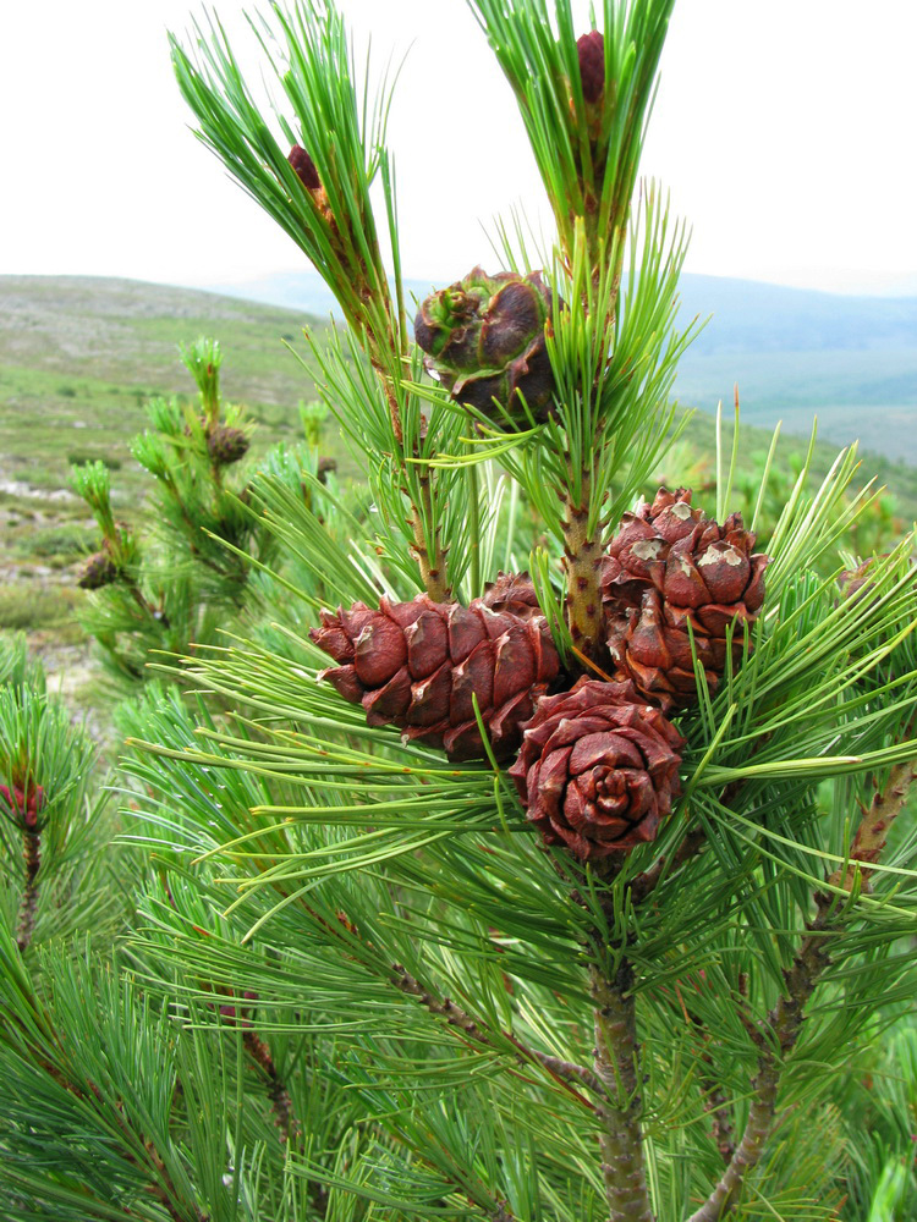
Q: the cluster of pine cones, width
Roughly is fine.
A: 7 centimeters.
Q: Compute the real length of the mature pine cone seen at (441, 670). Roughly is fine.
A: 4 centimeters.
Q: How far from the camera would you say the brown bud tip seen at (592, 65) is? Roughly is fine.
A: 16 centimeters.
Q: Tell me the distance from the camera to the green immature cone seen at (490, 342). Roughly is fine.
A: 17 centimeters.
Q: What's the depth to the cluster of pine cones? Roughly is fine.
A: 18 centimeters.
